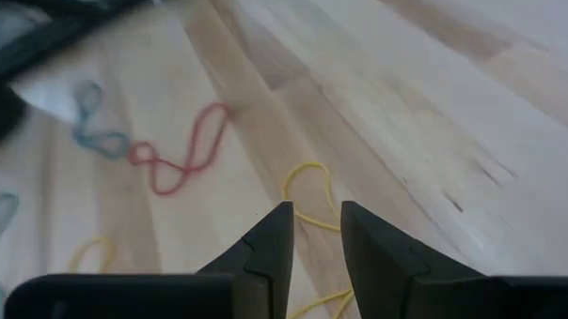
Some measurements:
the surface at (x=258, y=46) z-depth (centimeters)	31
front-most of the surface at (x=236, y=260), the surface at (x=94, y=96)	surface at (x=236, y=260)
3D dist the surface at (x=323, y=6) to the surface at (x=551, y=98) (centimeters)	21
lens-to-surface at (x=453, y=201) distance (centimeters)	17
the surface at (x=269, y=207)-the surface at (x=323, y=6) closer to camera	surface at (x=269, y=207)
the surface at (x=551, y=98) depth from viewpoint (centimeters)	19
